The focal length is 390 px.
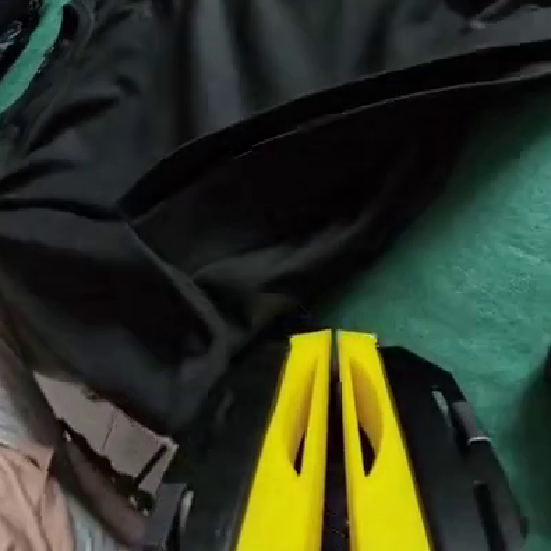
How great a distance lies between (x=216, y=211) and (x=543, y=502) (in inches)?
11.84

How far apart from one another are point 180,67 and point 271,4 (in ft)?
0.354

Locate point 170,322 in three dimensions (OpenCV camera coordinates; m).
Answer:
(-0.081, 0.034, 0.297)

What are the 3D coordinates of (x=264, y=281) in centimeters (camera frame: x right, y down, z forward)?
(-0.8, 0.3, 26.2)

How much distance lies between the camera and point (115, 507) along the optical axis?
460 mm

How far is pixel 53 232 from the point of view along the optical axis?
38.1 cm

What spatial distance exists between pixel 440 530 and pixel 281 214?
24.2 centimetres

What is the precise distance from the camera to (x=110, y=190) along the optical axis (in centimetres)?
36.4

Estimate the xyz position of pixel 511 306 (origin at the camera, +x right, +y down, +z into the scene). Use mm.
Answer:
(139, 14, 204)

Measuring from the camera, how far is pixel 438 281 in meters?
0.225

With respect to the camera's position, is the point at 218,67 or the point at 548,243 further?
the point at 218,67

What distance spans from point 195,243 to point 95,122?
0.758ft

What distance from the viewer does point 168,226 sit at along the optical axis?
1.021ft

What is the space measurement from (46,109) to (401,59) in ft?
1.437

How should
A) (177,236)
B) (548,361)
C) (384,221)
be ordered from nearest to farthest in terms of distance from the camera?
(548,361), (384,221), (177,236)

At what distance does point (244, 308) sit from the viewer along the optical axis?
0.864ft

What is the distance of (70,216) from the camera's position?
0.379 metres

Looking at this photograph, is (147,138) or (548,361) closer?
(548,361)

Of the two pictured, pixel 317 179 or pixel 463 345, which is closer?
pixel 463 345

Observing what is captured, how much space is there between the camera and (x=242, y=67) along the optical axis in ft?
1.118

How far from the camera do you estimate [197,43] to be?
1.226ft

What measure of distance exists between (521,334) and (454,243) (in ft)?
0.228

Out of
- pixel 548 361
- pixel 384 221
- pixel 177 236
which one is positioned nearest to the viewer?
pixel 548 361
